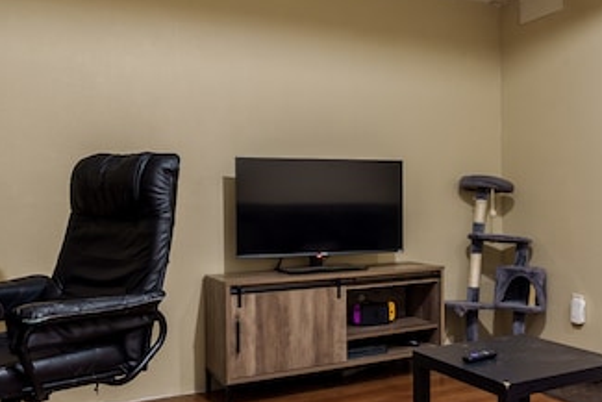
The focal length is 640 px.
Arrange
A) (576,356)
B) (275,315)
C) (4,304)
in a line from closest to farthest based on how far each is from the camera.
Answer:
1. (576,356)
2. (4,304)
3. (275,315)

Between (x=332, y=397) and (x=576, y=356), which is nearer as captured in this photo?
(x=576, y=356)

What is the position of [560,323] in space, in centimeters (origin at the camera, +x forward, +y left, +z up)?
(361, -156, -74)

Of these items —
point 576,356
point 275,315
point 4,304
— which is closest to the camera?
point 576,356

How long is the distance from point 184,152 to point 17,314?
5.46 feet

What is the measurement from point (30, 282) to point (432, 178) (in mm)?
2370

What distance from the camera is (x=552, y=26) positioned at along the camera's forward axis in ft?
12.2

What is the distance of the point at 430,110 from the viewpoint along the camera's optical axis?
13.0 feet

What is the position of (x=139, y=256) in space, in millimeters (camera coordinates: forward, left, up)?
(2298, 537, -194)

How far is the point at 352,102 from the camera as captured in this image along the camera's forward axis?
3.79 metres

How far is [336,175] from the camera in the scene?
355 cm

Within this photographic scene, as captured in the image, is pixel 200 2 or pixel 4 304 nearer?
pixel 4 304

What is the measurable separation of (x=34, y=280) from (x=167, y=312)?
0.96 metres

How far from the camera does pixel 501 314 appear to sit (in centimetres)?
408

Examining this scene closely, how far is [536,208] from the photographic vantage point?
3.82m

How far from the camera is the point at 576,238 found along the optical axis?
350 cm

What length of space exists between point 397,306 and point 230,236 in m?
1.07

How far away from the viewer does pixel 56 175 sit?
325 cm

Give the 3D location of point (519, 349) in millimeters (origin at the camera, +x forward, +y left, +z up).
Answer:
(2215, -800, -544)

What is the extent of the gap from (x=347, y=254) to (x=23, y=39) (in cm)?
191

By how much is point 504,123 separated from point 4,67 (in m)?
2.85

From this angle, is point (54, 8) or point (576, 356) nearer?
point (576, 356)

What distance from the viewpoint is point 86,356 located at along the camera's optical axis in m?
2.08
